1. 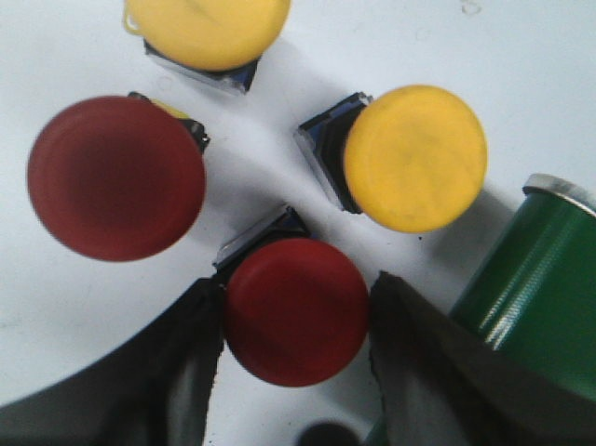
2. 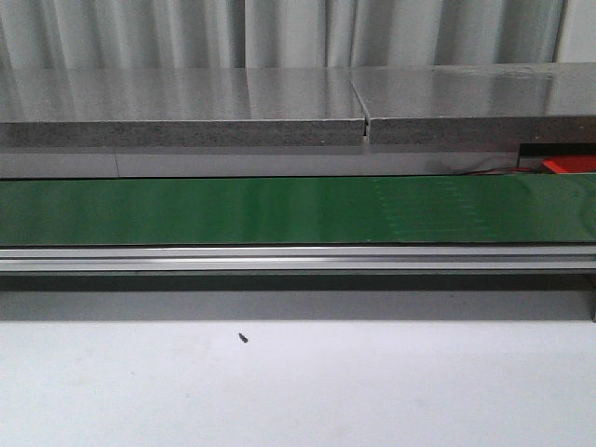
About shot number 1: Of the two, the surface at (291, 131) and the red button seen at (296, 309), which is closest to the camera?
The red button seen at (296, 309)
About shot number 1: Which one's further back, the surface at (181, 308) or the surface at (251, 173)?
The surface at (251, 173)
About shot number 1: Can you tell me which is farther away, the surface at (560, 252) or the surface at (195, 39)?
The surface at (560, 252)
